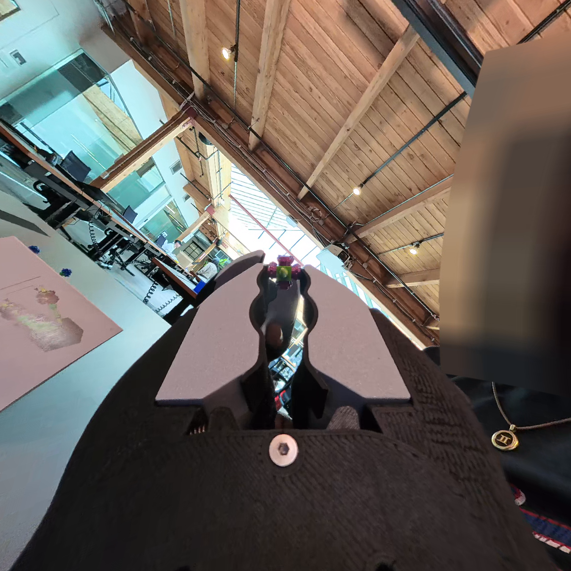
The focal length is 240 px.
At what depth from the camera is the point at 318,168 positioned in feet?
11.602

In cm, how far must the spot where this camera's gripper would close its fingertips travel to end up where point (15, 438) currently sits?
20.7

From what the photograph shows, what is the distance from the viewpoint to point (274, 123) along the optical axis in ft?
12.573

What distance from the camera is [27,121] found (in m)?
3.861

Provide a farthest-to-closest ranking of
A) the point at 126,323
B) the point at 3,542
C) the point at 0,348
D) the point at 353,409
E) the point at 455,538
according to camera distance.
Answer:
the point at 126,323, the point at 0,348, the point at 3,542, the point at 353,409, the point at 455,538

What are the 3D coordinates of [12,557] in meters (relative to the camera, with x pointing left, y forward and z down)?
(0.129, 0.113, 0.128)

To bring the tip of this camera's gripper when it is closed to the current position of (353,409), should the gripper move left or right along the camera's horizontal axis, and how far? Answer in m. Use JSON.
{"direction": "right", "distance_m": 0.018}

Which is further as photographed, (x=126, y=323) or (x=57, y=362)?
(x=126, y=323)

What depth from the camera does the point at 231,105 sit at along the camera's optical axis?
13.665ft

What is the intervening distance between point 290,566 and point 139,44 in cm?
616.1

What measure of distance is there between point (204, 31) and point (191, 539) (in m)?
4.943

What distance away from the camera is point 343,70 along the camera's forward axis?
2516 mm

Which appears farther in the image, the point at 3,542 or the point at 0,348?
the point at 0,348

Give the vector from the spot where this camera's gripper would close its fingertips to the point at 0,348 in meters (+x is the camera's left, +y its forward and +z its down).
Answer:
(0.184, 0.012, 0.051)

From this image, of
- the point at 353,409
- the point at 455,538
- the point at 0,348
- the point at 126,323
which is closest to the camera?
the point at 455,538

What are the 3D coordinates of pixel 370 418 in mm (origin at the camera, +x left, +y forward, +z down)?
(-22, 61, 34)

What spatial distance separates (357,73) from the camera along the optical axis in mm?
2446

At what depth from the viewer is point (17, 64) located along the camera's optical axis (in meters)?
3.604

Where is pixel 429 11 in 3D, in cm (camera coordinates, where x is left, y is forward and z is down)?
(-89.9, 149.2, -170.4)

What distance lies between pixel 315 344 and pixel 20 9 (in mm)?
6064

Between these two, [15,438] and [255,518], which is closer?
[255,518]

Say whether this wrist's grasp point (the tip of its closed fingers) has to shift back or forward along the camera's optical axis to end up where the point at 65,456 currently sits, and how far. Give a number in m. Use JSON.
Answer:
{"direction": "forward", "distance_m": 0.026}

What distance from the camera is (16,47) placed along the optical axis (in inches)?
136.39

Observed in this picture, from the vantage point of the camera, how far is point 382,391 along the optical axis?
6.4 cm

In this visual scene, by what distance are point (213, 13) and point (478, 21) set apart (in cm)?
311.4

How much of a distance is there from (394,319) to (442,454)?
5175 millimetres
